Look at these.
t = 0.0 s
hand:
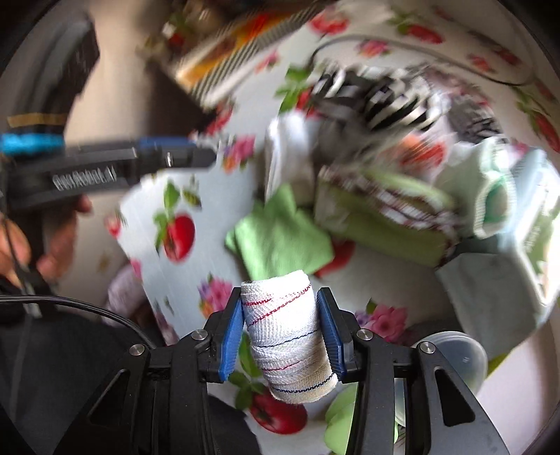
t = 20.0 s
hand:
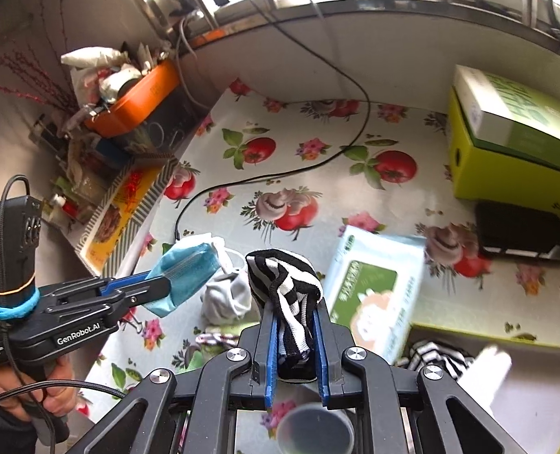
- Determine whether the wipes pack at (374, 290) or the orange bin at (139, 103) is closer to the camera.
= wipes pack
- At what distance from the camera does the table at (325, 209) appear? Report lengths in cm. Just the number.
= 34.1
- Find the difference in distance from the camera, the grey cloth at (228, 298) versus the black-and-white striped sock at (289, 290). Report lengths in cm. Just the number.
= 15.9
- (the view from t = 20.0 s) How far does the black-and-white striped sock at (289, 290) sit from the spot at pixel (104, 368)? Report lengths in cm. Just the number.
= 46.2
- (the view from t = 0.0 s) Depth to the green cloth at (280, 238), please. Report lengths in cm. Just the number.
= 19.5
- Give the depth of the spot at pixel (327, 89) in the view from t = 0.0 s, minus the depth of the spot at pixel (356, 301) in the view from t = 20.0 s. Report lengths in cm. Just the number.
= -8.8
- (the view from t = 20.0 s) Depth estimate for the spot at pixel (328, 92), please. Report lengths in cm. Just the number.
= 43.7
